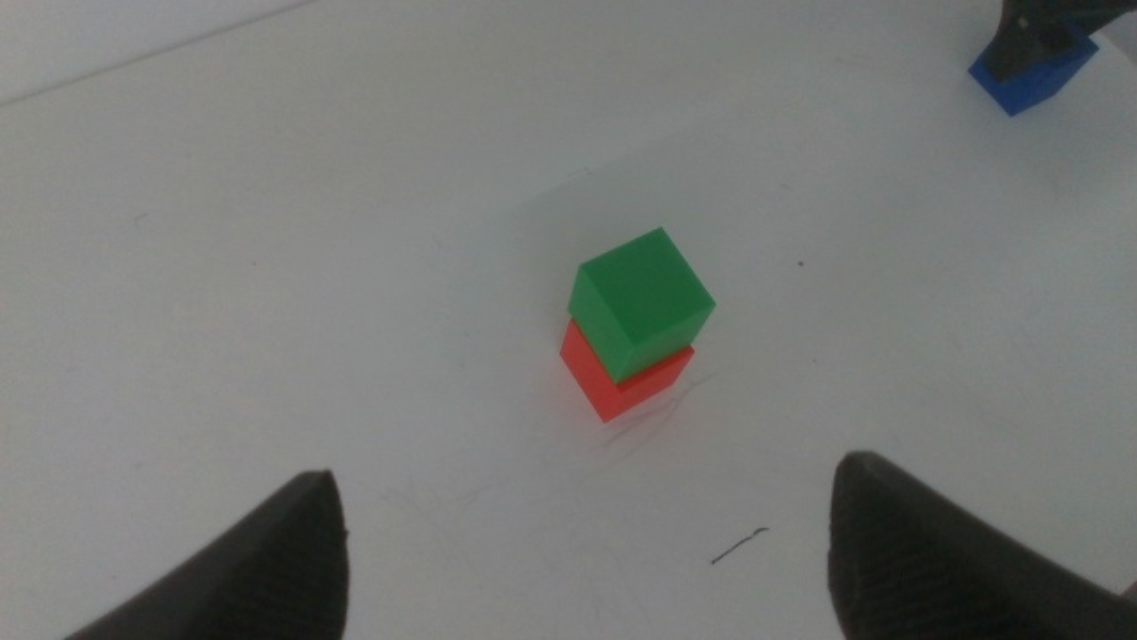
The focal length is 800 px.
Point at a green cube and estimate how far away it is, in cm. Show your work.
Position in the image: (642, 303)
Opposite edges: (584, 336), (690, 270)
Size in pixels = sqrt((690 - 584)^2 + (336 - 270)^2) = 125 px
Actual size ≈ 6.4 cm
Depth = focal length * actual size / size in pixels = 800 * 6.4 / 125 = 41.0 cm
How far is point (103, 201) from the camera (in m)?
0.508
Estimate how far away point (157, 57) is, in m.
0.561
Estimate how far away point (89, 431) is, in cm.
43.9
